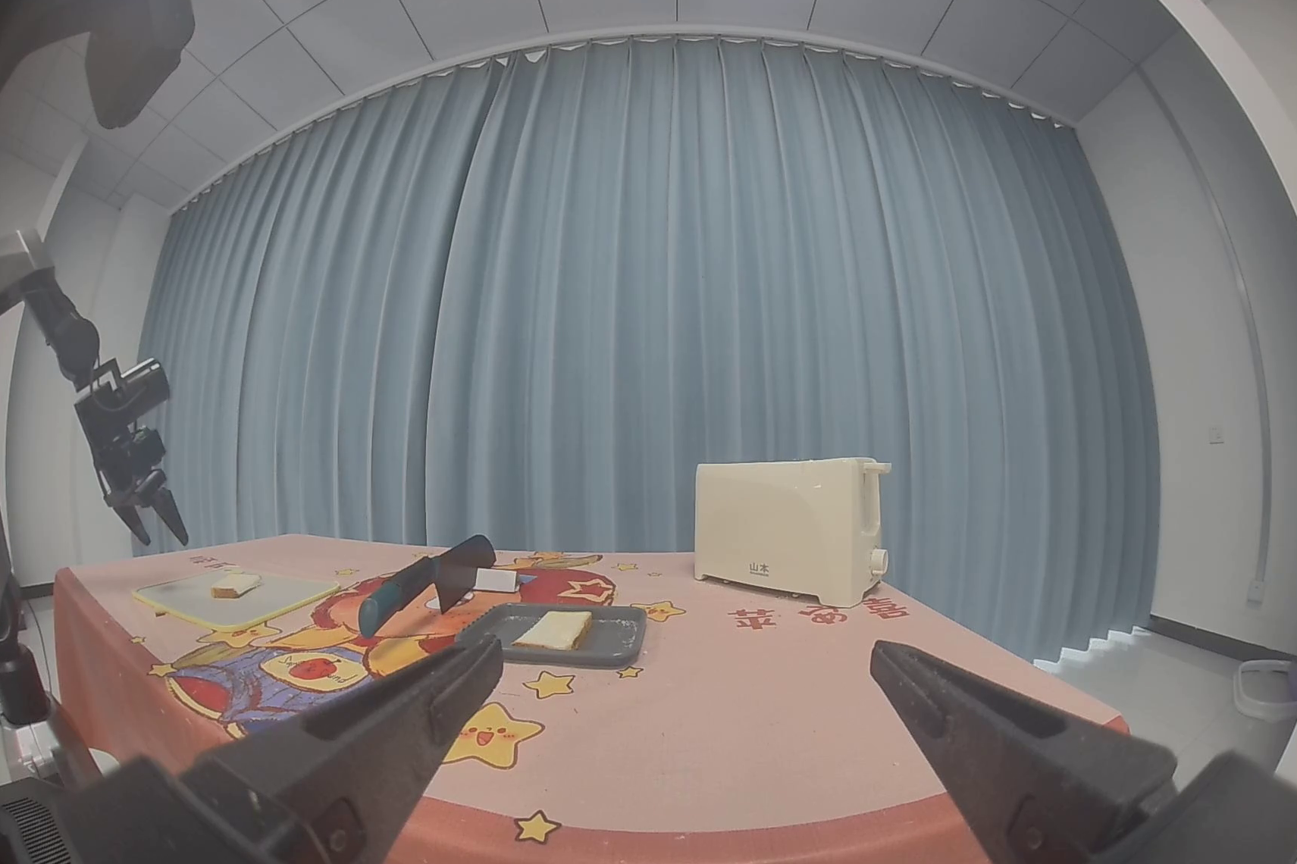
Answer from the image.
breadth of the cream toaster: 0.150 m
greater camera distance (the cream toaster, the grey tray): the cream toaster
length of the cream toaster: 0.235 m
